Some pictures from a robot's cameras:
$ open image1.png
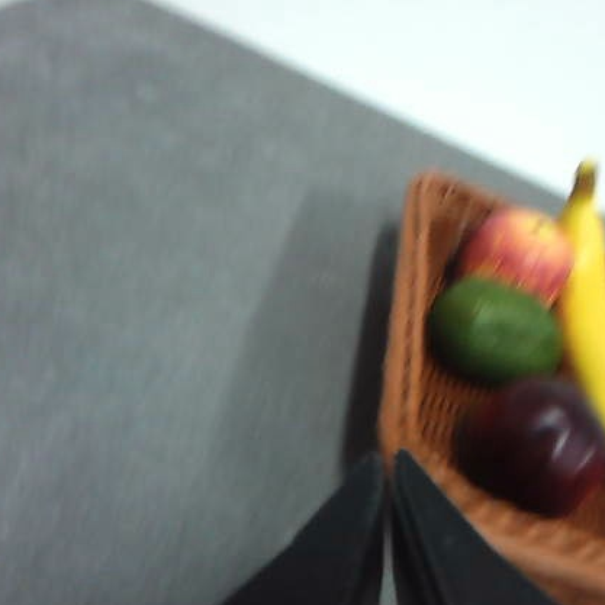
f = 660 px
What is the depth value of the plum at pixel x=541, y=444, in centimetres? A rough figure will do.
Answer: 28 cm
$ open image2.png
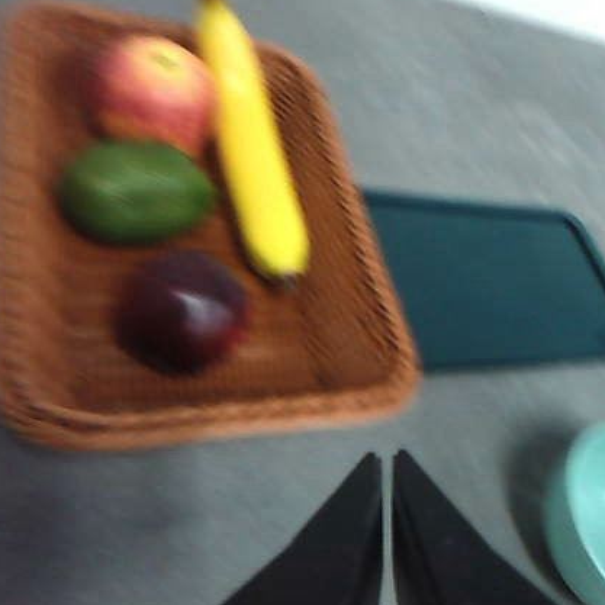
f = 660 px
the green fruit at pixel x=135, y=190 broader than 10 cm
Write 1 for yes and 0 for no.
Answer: 0
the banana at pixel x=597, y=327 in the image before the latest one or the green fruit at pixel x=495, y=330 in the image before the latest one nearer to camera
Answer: the green fruit
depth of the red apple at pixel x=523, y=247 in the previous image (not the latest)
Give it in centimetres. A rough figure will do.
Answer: 40 cm
